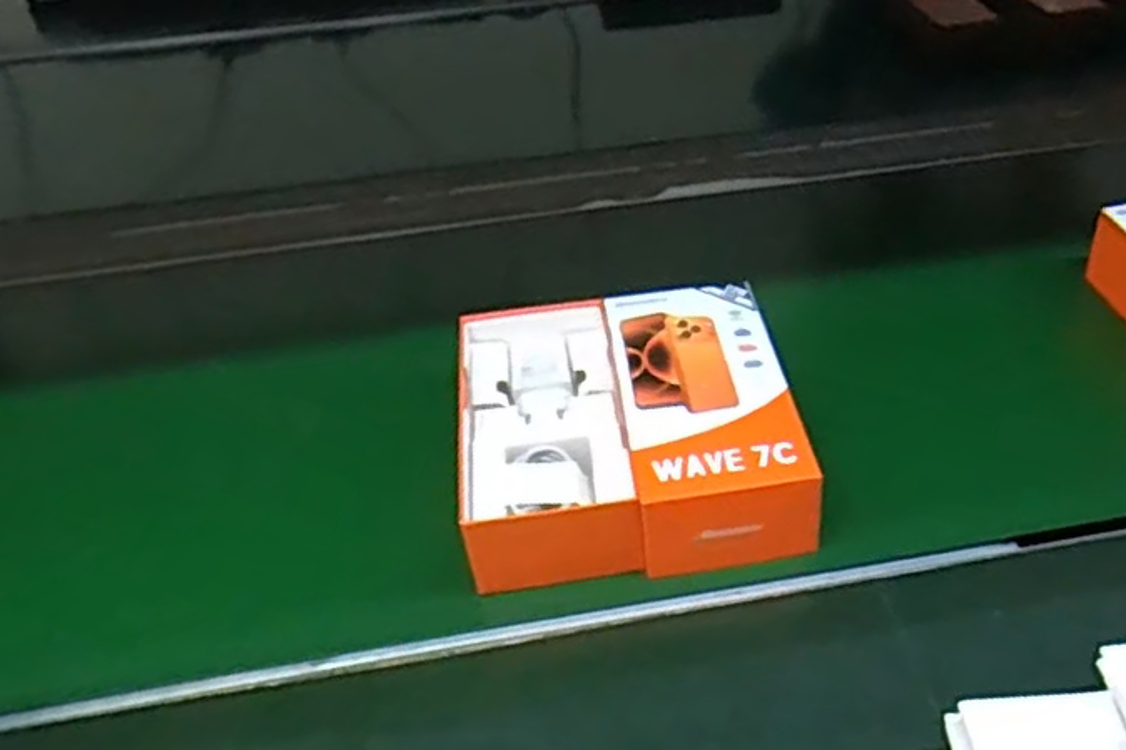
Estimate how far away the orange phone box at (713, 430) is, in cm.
56.1
